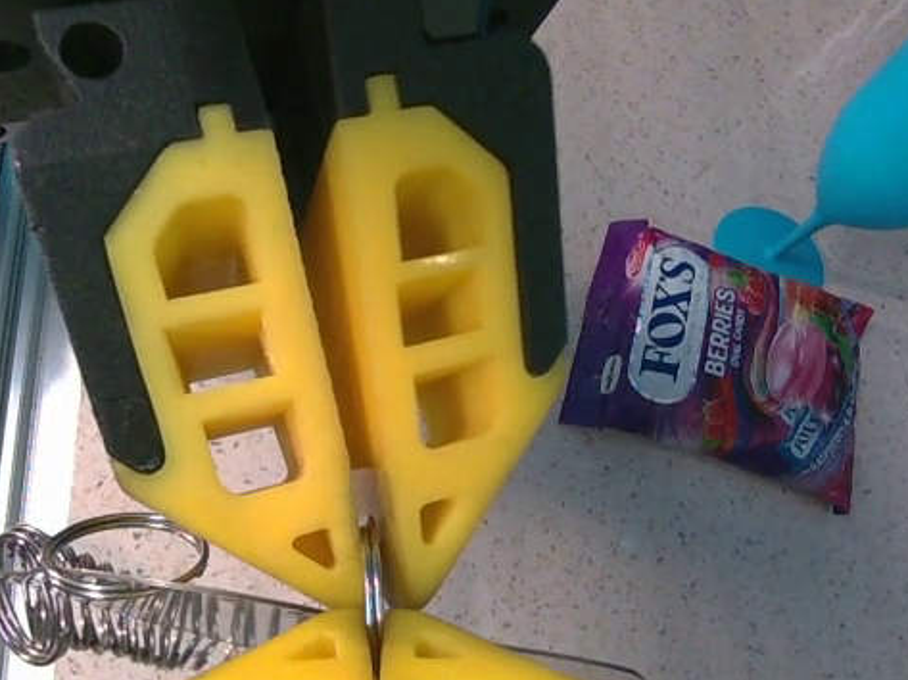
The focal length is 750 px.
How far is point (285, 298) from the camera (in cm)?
8.4
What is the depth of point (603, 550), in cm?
39.1
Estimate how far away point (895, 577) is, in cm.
41.0
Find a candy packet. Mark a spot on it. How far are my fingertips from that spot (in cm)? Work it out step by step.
Where the fingertips would meet: pixel (378, 650), depth ≈ 9.3 cm
Candy packet: pixel (707, 354), depth ≈ 40.4 cm
Forward = object depth - fingertip depth = 40.4 - 9.3 = 31.1 cm
Right of the fingertips ≈ 18.2 cm
Down from the fingertips ≈ -4.3 cm
Total distance = √(forward² + right² + down²) = √(31.1² + 18.2² + (-4.3)²) = 36.3 cm
